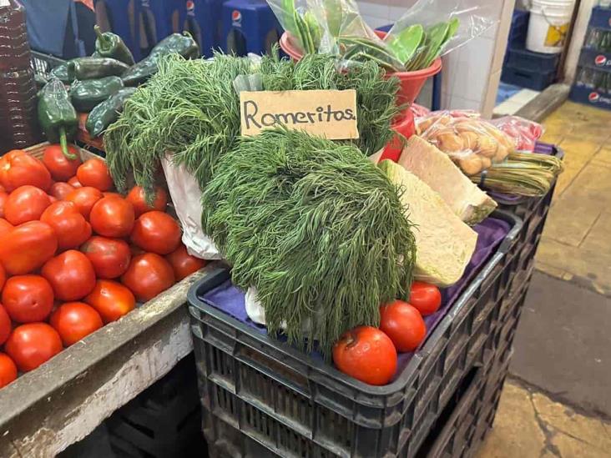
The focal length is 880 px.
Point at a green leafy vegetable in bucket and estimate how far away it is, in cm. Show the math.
Position in the image: (309, 233)
Endpoints: (234, 149), (379, 318)
Size in pixels = sqrt((379 - 234)^2 + (318 - 149)^2) = 223 px
True size ≈ 30.5 cm
Depth = focal length * true size / size in pixels = 880 * 30.5 / 223 = 120.4 cm
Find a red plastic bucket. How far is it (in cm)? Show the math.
Position in the image: (405, 77)
Endpoints: (280, 43), (423, 82)
Size in pixels = sqrt((423 - 280)^2 + (82 - 43)^2) = 148 px
True size ≈ 27.5 cm
Depth = focal length * true size / size in pixels = 880 * 27.5 / 148 = 163.5 cm
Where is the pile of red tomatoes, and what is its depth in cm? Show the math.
Position in the image: (386, 338)
Endpoints: (345, 373), (438, 290)
Size in pixels = sqrt((438 - 345)^2 + (373 - 290)^2) = 125 px
True size ≈ 17.3 cm
Depth = focal length * true size / size in pixels = 880 * 17.3 / 125 = 121.8 cm
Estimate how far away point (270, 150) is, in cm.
127.1
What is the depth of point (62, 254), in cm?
145.9
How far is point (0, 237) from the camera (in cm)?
143.9
